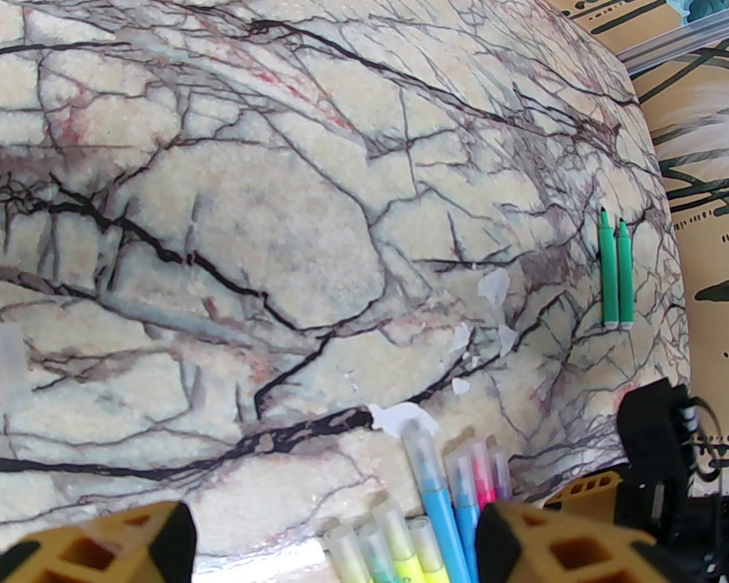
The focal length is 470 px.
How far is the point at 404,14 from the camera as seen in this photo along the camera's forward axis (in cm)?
30.3

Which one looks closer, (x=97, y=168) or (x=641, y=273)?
(x=97, y=168)

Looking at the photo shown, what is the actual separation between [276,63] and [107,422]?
0.20 metres

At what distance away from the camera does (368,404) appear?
0.776ft

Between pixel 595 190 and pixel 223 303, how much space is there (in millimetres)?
396

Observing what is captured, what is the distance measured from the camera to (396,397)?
9.72 inches

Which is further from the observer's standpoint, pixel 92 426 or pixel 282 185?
pixel 282 185

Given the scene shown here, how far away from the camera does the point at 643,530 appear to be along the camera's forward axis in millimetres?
203

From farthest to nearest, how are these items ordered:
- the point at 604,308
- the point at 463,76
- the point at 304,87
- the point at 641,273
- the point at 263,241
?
the point at 641,273 → the point at 604,308 → the point at 463,76 → the point at 304,87 → the point at 263,241

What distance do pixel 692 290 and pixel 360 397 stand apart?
68.7 centimetres

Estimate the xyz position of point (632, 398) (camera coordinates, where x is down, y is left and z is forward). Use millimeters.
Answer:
(58, -150, 217)

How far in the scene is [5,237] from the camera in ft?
0.48

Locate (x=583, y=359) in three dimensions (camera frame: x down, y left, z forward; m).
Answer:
(0.059, -0.192, 0.366)

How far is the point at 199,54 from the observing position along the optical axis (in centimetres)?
20.7

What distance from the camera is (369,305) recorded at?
0.804 ft

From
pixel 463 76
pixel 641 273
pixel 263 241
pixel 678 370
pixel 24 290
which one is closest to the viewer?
pixel 24 290

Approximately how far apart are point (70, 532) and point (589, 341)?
0.41 meters

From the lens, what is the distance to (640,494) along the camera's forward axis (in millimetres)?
232

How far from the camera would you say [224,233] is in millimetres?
205

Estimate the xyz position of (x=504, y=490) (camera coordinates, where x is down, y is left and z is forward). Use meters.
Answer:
(0.132, -0.096, 0.277)

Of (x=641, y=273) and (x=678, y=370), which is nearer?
(x=641, y=273)

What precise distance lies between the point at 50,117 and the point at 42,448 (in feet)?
0.48

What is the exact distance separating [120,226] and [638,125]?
713 mm
